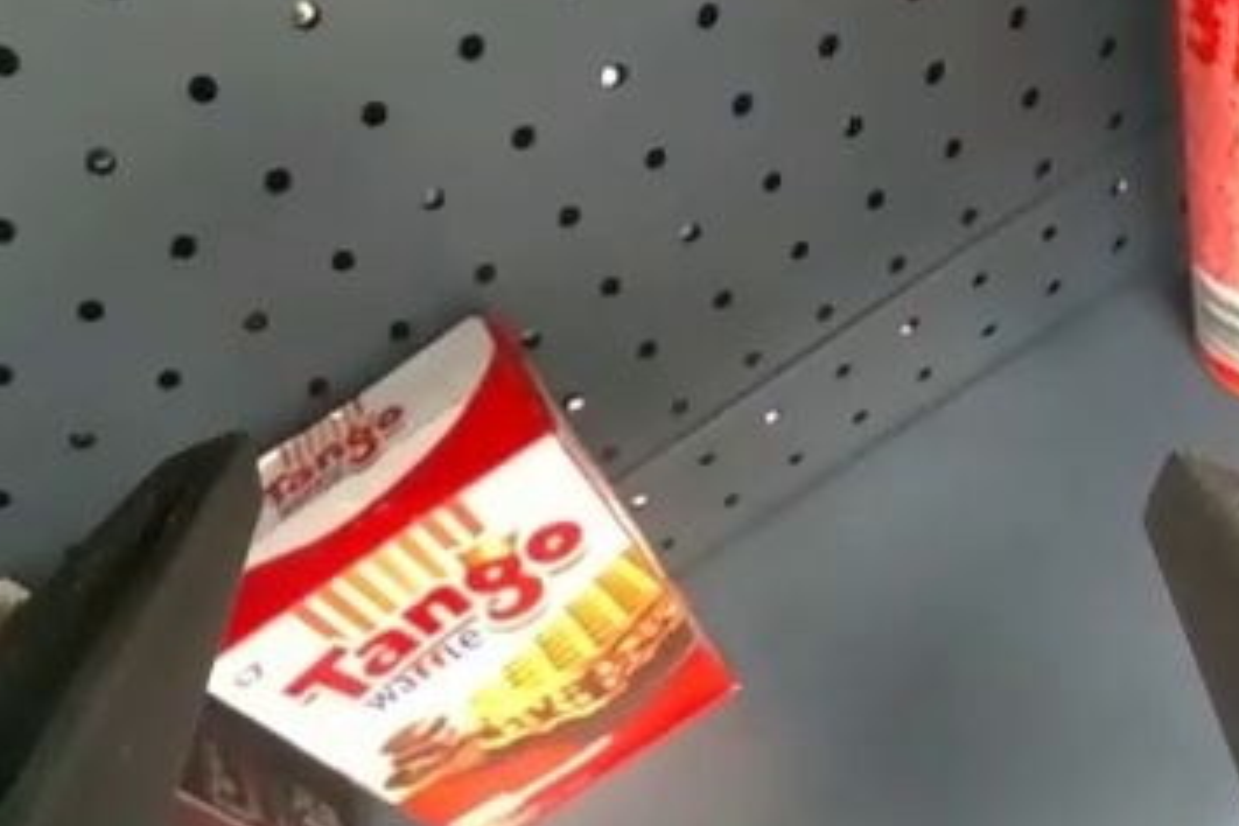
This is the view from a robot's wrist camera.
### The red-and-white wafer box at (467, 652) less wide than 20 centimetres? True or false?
True

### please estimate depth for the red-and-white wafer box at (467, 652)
28.9 centimetres

